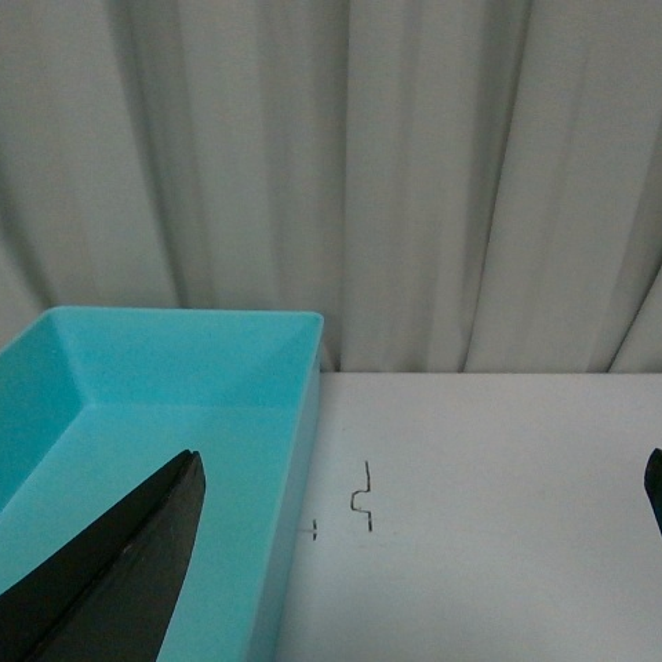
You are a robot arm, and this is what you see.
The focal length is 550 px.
- Find the offset of the drawn squiggle at (370, 520) from the fingertip point, expressed in the gripper frame. I need it in metres. Just the number. Use signs: + is right and down and forward.
= [-0.007, 0.254, 0.211]
